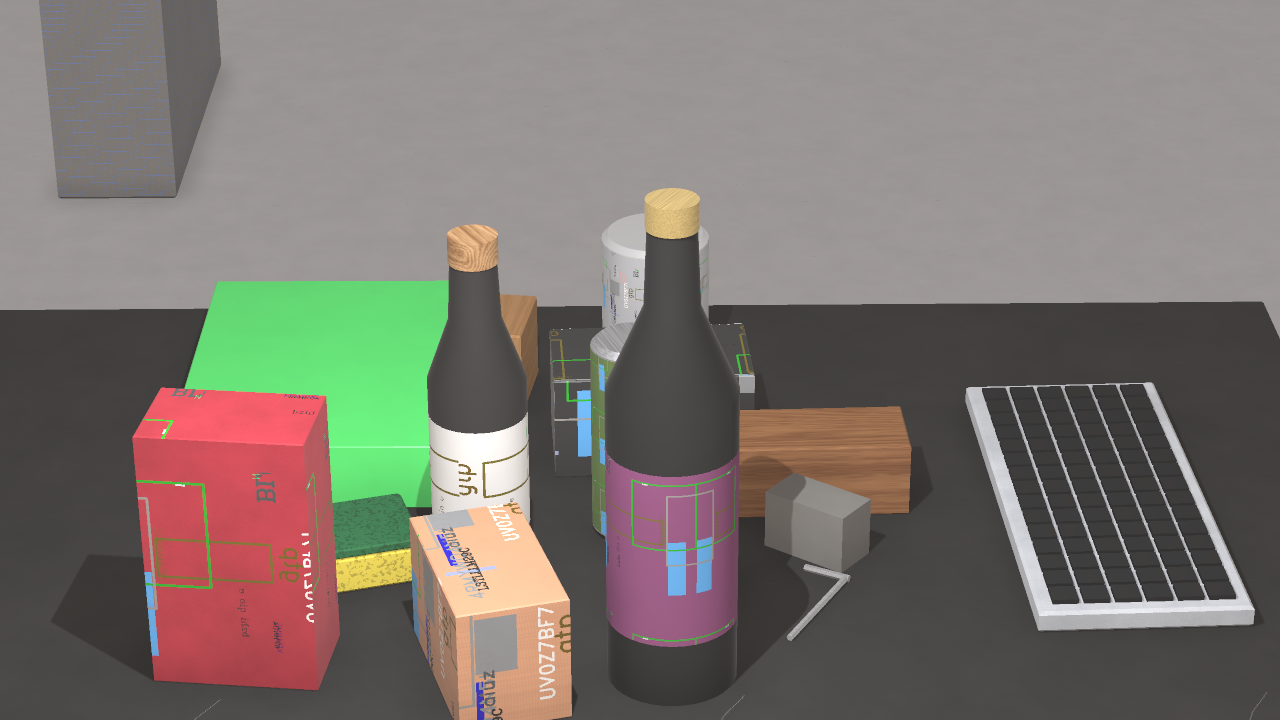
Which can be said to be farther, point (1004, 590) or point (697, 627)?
point (1004, 590)

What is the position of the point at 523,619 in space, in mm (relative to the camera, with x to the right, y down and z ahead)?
(-65, 145, 1663)

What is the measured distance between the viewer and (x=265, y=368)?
200.4 centimetres

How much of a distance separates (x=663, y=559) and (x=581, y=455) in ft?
0.96

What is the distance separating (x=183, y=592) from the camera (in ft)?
5.60

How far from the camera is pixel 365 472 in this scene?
1.91m

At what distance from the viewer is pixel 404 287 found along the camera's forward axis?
211.9cm

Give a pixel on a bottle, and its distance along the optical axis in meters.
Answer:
(477, 388), 1.756 meters

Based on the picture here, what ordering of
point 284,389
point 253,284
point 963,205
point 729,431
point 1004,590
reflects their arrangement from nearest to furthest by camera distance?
point 729,431 → point 1004,590 → point 284,389 → point 253,284 → point 963,205

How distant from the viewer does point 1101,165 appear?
4.71 m

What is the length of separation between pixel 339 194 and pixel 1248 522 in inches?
113.26

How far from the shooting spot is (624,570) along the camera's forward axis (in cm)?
168.4

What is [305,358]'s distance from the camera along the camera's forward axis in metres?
2.02

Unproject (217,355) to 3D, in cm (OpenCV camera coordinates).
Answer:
(-28.7, -0.3, 202.2)

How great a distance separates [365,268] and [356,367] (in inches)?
93.83

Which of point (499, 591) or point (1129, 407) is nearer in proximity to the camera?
point (499, 591)

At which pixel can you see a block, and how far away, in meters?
(826,454), 1.890 meters

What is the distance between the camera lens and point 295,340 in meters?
2.04

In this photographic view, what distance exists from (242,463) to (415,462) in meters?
0.26
